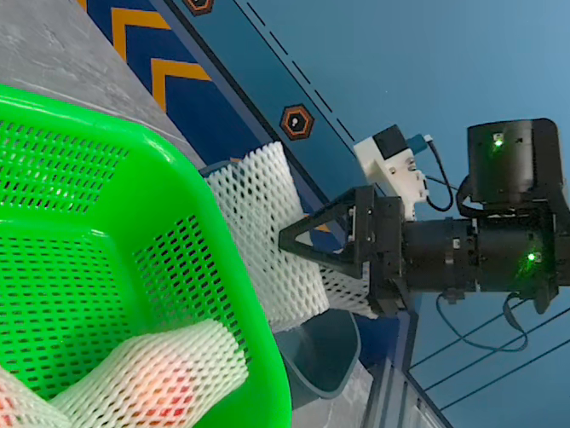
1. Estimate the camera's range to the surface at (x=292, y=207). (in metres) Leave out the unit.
0.496
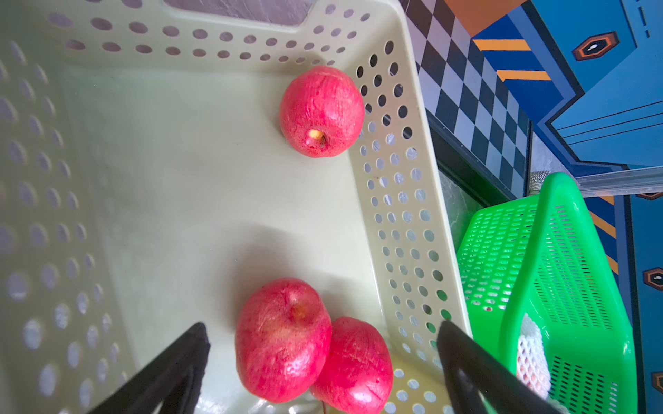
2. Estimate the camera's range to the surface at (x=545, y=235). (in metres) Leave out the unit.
0.209
